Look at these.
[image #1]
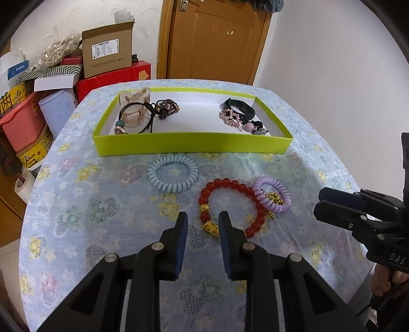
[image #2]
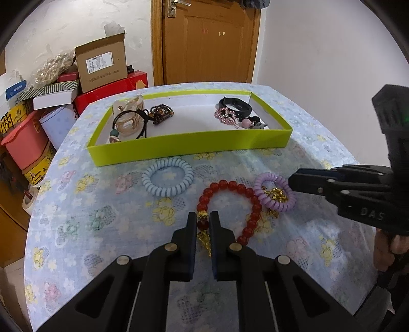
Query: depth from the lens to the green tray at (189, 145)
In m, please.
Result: about 0.181 m
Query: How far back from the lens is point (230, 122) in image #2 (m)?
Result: about 0.239 m
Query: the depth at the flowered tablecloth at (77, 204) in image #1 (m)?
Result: about 0.127 m
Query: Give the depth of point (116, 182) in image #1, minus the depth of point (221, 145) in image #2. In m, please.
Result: -0.037 m
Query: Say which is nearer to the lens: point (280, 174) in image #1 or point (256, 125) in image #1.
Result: point (280, 174) in image #1
